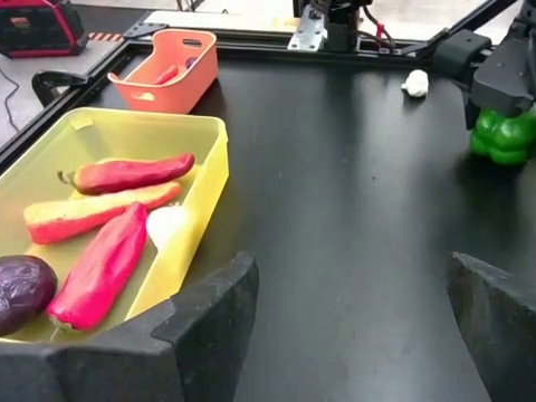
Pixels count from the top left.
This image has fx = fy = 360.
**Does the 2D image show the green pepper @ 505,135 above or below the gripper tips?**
In the 2D image, the green pepper @ 505,135 is above the gripper tips.

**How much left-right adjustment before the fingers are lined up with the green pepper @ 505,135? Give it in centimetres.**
Best guess: 18.7 centimetres to the right.

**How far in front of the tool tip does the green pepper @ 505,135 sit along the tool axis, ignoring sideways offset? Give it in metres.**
0.294 metres from the fingertips.

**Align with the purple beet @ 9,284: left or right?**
For the purple beet @ 9,284, it's left.

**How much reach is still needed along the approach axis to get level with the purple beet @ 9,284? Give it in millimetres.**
Roughly 141 millimetres ahead of the tips.

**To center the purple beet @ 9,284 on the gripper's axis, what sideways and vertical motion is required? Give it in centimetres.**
Move the gripper 25.1 centimetres to the left and 9.6 centimetres down.

